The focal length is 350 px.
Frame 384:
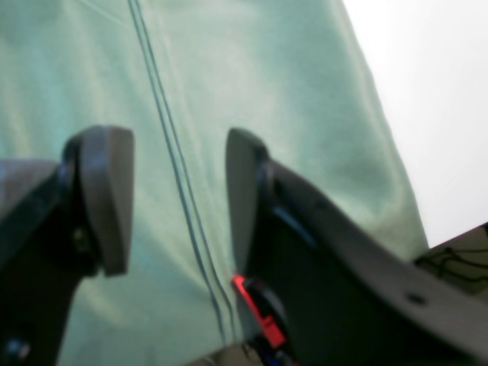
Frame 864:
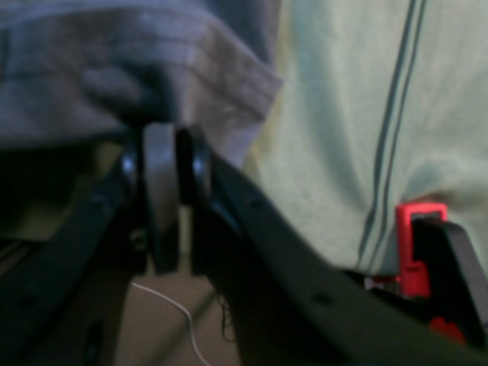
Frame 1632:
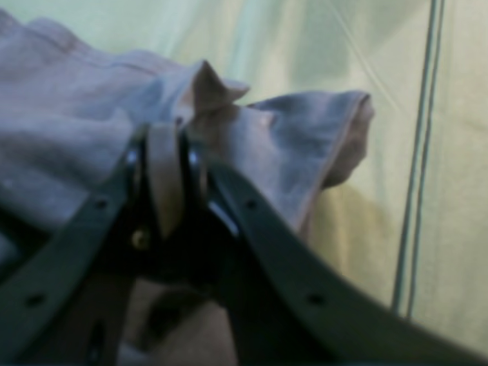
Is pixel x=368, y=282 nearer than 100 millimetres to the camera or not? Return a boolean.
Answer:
False
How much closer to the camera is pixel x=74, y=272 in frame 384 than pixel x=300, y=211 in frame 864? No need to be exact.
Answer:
127 millimetres
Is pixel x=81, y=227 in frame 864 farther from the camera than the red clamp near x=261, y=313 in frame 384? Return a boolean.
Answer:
False
